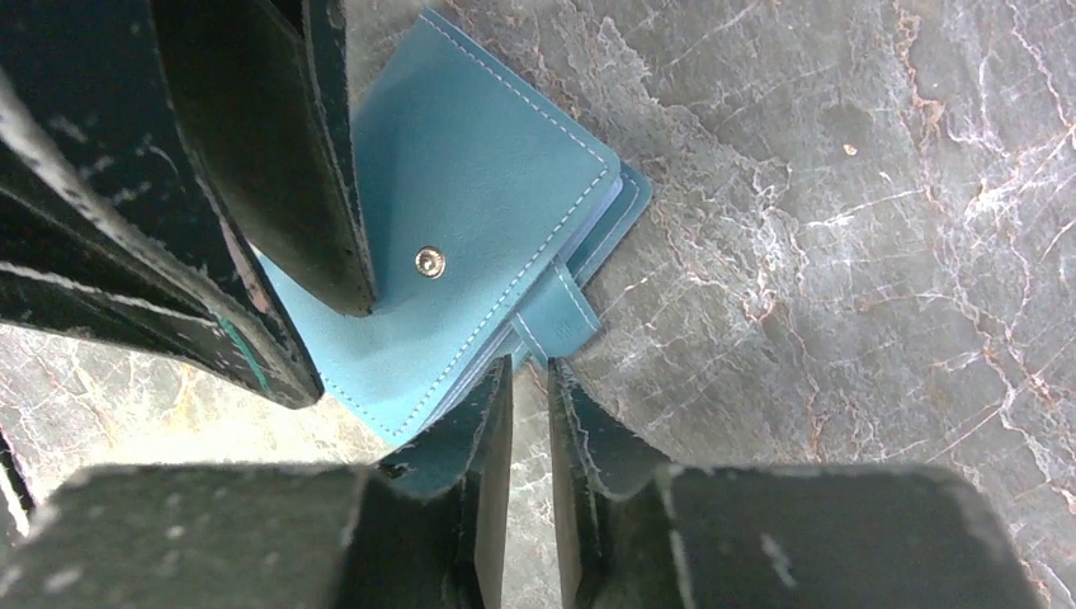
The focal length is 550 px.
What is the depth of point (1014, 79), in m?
0.14
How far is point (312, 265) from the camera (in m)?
0.14
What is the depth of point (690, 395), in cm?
16.7
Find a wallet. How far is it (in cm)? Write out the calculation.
Pixel: (503, 199)
Opposite edges: (334, 393), (559, 109)
Apparent size = sqrt((559 - 334)^2 + (393 - 109)^2) = 362 px
Physical size: about 10.3 cm
Distance = focal length * physical size / apparent size = 550 * 10.3 / 362 = 15.6 cm
